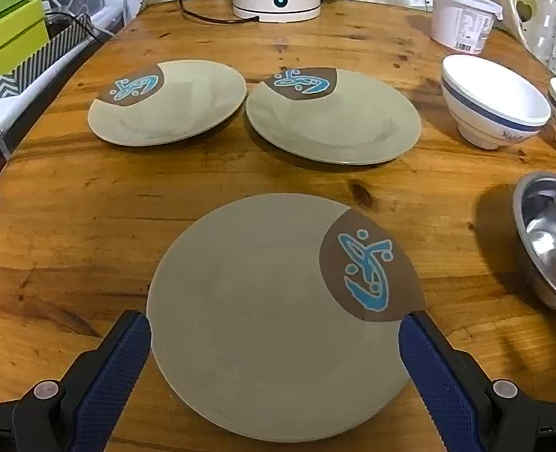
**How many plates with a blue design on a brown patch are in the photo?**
There are three plates with a blue design on a brown patch.

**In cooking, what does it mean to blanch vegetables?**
Blanching means boiling vegetables briefly and then cooling them quickly, usually in ice water.

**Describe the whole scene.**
Three beige plates, each with a brown patch and a blue design, lie on a wooden table. White bowls, a white tub and a shiny metal bowl sit along the right side, and a green object is in the top left corner. Two dark gripper fingers reach in from the bottom, on either side of the nearest plate.

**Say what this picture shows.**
The picture shows a gripper's view of beige plates and several bowls on a wooden table.

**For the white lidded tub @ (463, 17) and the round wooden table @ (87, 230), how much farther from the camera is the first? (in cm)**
17.1

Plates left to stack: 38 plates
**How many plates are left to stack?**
There are 38 plates left to stack.

